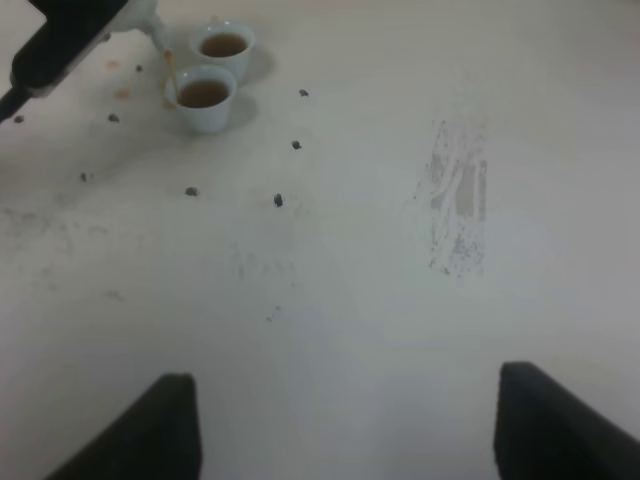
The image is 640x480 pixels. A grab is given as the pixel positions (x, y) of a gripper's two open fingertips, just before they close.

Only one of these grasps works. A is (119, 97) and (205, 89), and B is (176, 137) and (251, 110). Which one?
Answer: B

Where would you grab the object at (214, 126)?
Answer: [[160, 118], [250, 103]]

